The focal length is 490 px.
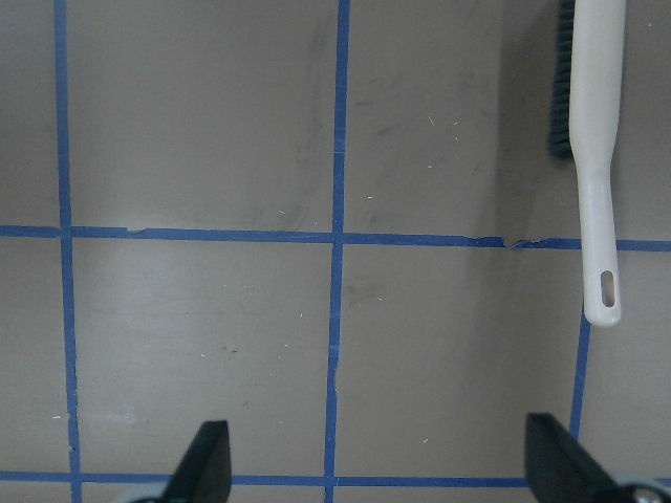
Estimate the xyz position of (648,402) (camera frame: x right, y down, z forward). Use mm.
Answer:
(304, 146, 472)

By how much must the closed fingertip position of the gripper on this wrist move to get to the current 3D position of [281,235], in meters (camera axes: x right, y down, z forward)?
(-0.062, -0.074, 0.281)

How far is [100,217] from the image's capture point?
1.428 feet

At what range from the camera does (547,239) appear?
448mm

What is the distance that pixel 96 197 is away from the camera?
0.433m

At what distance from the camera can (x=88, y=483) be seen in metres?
0.470

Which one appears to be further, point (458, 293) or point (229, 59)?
point (458, 293)

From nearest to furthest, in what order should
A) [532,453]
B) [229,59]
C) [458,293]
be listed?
[532,453], [229,59], [458,293]

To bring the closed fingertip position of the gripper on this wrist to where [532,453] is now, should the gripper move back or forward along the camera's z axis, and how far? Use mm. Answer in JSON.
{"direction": "back", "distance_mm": 20}

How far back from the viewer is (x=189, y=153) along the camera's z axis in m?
0.429

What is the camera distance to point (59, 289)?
0.443m

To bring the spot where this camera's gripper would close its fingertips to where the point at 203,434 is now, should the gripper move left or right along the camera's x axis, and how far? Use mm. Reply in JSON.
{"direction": "left", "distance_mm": 49}

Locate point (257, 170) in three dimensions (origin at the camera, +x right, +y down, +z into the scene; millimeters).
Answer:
(-71, -74, 433)

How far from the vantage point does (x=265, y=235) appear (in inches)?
17.37

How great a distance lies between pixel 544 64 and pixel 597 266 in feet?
0.607

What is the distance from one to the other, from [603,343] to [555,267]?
8.9 centimetres

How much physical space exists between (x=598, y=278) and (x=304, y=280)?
24.2 cm

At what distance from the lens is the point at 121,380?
456mm

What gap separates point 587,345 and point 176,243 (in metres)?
0.396

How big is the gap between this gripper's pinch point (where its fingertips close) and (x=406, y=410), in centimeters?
32.5

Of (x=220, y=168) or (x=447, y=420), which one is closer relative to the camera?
(x=220, y=168)

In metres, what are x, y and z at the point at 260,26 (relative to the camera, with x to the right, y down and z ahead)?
(-0.065, -0.194, 0.416)

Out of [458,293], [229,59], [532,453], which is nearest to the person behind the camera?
[532,453]

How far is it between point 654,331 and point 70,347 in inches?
21.68

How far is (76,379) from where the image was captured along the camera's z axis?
45.6 cm

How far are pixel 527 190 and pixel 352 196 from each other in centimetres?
15.9

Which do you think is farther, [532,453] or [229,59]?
[229,59]
